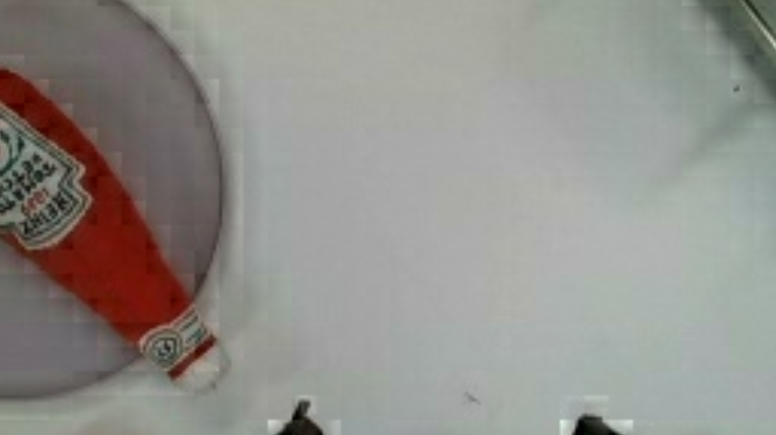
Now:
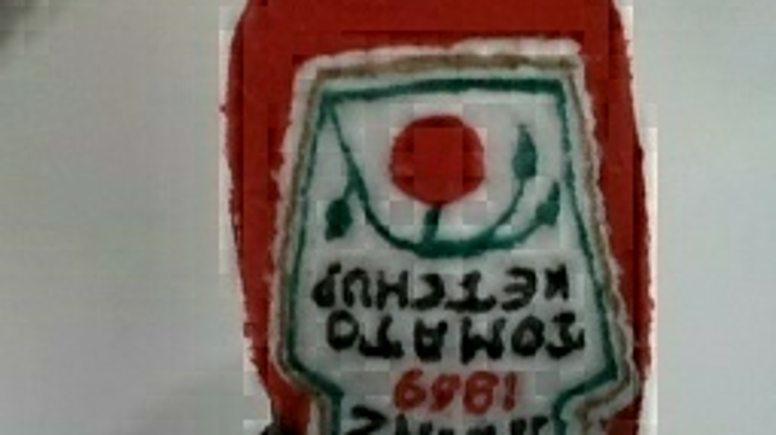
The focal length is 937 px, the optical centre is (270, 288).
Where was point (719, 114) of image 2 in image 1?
[342, 3]
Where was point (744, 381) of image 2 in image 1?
[389, 145]
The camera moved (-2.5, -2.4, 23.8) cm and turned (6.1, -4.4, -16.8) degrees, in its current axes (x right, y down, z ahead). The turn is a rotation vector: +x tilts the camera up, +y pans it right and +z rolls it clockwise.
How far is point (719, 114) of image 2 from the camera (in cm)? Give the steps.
Same point in image 1: (342, 3)
Lens distortion: small
Without the rotation = (342, 3) rotated by (-6.1, 4.4, 16.8) degrees = (476, 148)
Disparity in x = 476 - 719 = -243 px
Pixels from centre = 476 - 270 = 206 px
Depth = (focal length * move right - pixels from centre * move ahead) / disparity = (937 * (-2.5) - 206 * 23.8) / (-243) = (-2342.5 - 4902.8) / (-243) = -7245.3 / (-243) = 29.8 cm
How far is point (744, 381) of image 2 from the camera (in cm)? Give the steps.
Same point in image 1: (389, 145)
Lens distortion: small
Without the rotation = (389, 145) rotated by (-6.1, 4.4, 16.8) degrees = (483, 294)
Disparity in x = 483 - 744 = -261 px
Pixels from centre = 483 - 270 = 213 px
Depth = (focal length * move right - pixels from centre * move ahead) / disparity = (937 * (-2.5) - 213 * 23.8) / (-261) = (-2342.5 - 5069.4) / (-261) = -7411.9 / (-261) = 28.4 cm
